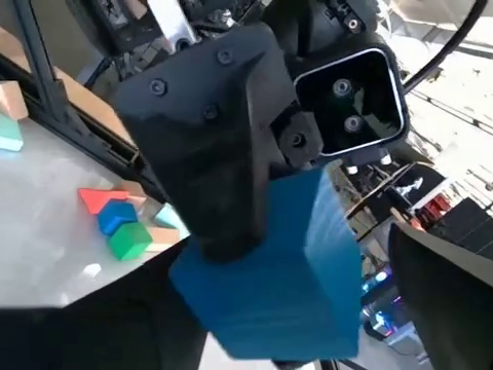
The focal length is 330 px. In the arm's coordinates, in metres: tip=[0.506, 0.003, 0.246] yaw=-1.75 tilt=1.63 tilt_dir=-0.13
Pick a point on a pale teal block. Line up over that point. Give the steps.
Pale teal block: at (4, 135)
Going straight down, the gripper lands: below the picture
Offset right in the picture ≈ -0.216 m
Offset up in the picture ≈ 0.258 m
Picture right, in the arm's axes = (cos(yaw), sin(yaw)) = (cos(-1.75), sin(-1.75)) = (-0.178, -0.984)
Picture up, in the arm's axes = (-sin(yaw), cos(yaw)) = (0.984, -0.178)
Move = offset right · picture right + offset up · picture up = -0.216 · (-0.178, -0.984) + 0.258 · (0.984, -0.178) = (0.292, 0.167) m
Goal = tip + move = (0.506, 0.003) + (0.292, 0.167) = (0.798, 0.170) m
Length of the move = √(0.292² + 0.167²) = 0.336 m
Already lined up (within 0.02 m)? 0.336 ≥ 0.02, so no
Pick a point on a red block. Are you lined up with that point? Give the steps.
Red block: at (96, 196)
Going straight down, the gripper lands: below the picture
Offset right in the picture ≈ -0.106 m
Offset up in the picture ≈ 0.276 m
Picture right, in the arm's axes = (cos(yaw), sin(yaw)) = (cos(-1.75), sin(-1.75)) = (-0.178, -0.984)
Picture up, in the arm's axes = (-sin(yaw), cos(yaw)) = (0.984, -0.178)
Move = offset right · picture right + offset up · picture up = -0.106 · (-0.178, -0.984) + 0.276 · (0.984, -0.178) = (0.290, 0.055) m
Goal = tip + move = (0.506, 0.003) + (0.290, 0.055) = (0.796, 0.058) m
Length of the move = √(0.290² + 0.055²) = 0.295 m
Lined up (within 0.02 m)? 0.295 ≥ 0.02, so no
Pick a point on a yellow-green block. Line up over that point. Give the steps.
Yellow-green block: at (129, 242)
Going straight down, the gripper lands: below the picture
Offset right in the picture ≈ -0.042 m
Offset up in the picture ≈ 0.230 m
Picture right, in the arm's axes = (cos(yaw), sin(yaw)) = (cos(-1.75), sin(-1.75)) = (-0.178, -0.984)
Picture up, in the arm's axes = (-sin(yaw), cos(yaw)) = (0.984, -0.178)
Move = offset right · picture right + offset up · picture up = -0.042 · (-0.178, -0.984) + 0.230 · (0.984, -0.178) = (0.234, 0.000) m
Goal = tip + move = (0.506, 0.003) + (0.234, 0.000) = (0.740, 0.003) m
Length of the move = √(0.234² + 0.000²) = 0.234 m
Already lined up (within 0.02 m)? 0.234 ≥ 0.02, so no
